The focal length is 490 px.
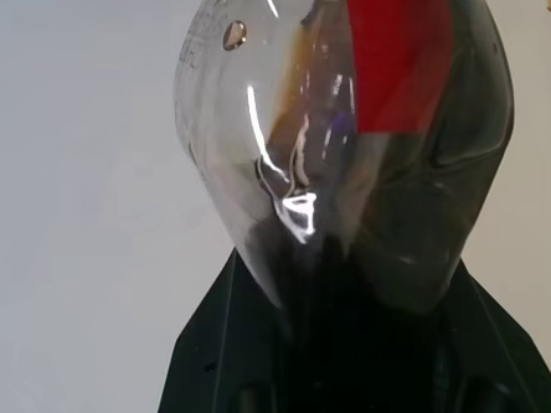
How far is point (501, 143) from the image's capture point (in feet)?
0.22

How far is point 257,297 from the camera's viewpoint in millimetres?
70

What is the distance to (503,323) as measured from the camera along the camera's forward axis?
69mm

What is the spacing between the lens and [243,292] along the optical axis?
0.07 m

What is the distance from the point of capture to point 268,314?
0.220ft

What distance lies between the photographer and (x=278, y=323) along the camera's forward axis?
6.6 cm
